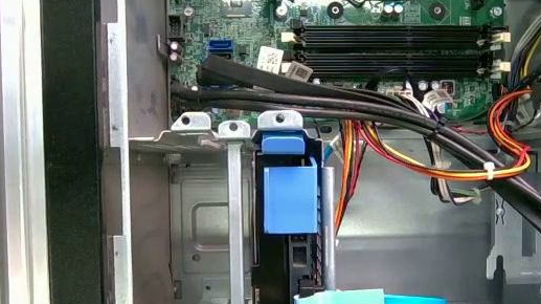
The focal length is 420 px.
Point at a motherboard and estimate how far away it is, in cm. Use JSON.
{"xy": [342, 2], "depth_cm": 29.7}
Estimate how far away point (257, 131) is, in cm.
16.1
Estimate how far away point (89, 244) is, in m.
0.14
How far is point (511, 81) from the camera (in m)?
0.29
